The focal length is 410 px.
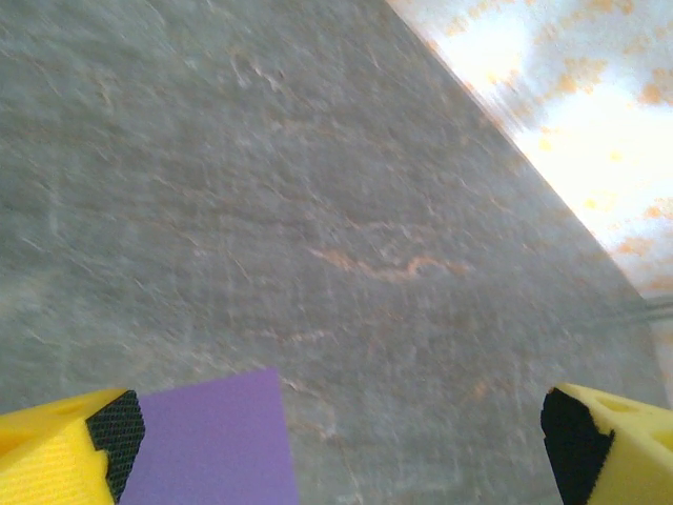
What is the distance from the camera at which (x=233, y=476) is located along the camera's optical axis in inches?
7.18

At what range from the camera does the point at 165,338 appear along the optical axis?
0.180 metres

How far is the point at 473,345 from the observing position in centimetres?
34.0

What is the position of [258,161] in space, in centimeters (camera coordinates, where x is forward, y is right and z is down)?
(24.5, -4.3, -5.5)

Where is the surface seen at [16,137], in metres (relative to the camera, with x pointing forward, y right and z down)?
(0.165, -0.127, -0.047)

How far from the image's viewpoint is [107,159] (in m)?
0.187

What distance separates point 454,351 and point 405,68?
0.273 m

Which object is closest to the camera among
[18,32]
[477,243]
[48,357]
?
[48,357]

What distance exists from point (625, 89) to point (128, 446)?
0.586 metres

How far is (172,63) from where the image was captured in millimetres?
226

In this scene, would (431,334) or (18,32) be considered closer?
(18,32)

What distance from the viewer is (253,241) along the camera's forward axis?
0.744 feet

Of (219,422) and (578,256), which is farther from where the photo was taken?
(578,256)

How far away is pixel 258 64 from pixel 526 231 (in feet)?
1.203

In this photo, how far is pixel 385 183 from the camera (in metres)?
0.324

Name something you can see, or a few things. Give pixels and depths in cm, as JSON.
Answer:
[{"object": "sheet", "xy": [216, 443], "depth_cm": 18.1}]

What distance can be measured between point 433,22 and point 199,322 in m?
0.417

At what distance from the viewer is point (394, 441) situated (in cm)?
25.1
